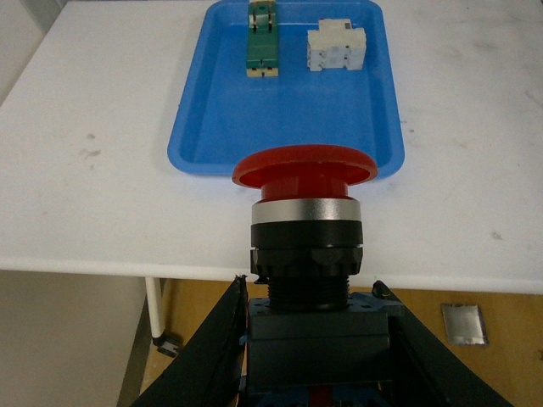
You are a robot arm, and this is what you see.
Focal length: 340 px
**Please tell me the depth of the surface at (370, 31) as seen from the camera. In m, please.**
roughly 0.488 meters

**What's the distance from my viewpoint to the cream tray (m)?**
The camera can't see the cream tray from here.

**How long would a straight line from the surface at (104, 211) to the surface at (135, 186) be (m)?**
roughly 0.046 meters

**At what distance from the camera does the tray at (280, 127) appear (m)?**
roughly 0.441 meters

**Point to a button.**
(306, 174)

